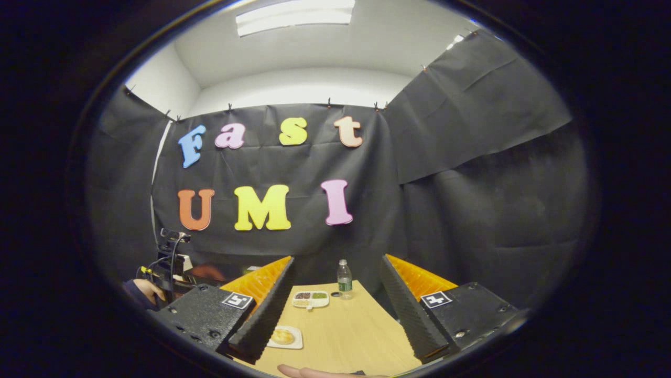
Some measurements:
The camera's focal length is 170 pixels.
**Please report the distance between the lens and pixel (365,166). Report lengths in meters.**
1.110

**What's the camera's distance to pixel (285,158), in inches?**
40.9

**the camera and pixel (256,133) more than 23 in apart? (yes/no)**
yes

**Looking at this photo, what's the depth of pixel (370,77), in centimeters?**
153.7

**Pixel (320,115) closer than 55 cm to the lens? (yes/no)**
no

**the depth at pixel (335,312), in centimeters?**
51.2

